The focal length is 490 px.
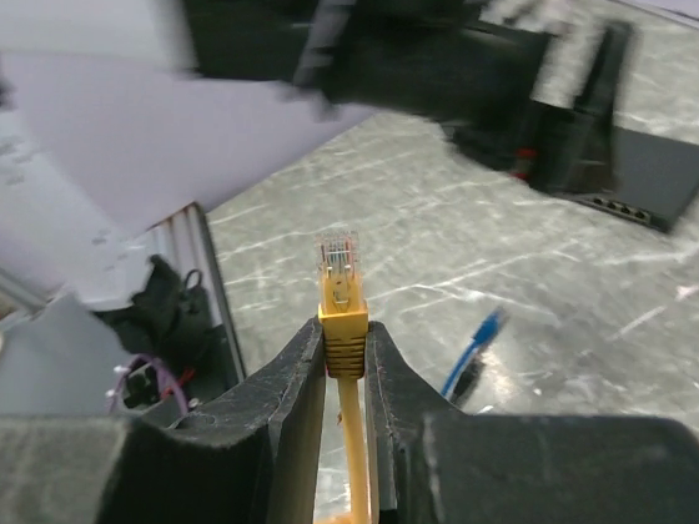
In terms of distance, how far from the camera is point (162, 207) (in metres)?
0.80

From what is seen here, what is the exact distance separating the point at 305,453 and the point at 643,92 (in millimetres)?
668

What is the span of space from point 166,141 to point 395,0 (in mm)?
581

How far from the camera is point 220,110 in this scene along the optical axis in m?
0.73

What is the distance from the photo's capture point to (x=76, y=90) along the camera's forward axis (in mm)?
651

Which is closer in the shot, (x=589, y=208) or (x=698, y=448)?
(x=698, y=448)

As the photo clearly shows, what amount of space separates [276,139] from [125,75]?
231 millimetres

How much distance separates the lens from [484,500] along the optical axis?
3.0 centimetres

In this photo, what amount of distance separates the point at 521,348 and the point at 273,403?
412 millimetres

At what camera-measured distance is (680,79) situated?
1.914 feet

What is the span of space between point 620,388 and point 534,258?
15.7 cm

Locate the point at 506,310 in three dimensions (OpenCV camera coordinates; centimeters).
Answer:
(15.6, 4.8, 48.4)

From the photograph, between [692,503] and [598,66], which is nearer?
[692,503]

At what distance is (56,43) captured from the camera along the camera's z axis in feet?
0.88

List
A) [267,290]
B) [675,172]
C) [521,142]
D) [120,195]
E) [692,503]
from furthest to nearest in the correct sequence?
[120,195], [267,290], [675,172], [521,142], [692,503]

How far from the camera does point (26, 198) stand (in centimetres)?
38.9

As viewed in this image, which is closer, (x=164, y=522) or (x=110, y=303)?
(x=164, y=522)

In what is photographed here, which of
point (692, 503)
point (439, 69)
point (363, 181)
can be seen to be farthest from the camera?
point (363, 181)

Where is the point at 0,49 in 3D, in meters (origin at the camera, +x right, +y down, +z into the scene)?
(-0.193, -0.118, 0.276)

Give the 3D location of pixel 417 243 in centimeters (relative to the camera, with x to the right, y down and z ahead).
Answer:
(8.1, -2.1, 58.1)

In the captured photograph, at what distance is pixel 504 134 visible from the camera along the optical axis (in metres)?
0.31

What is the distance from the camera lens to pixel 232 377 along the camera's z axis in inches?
21.84
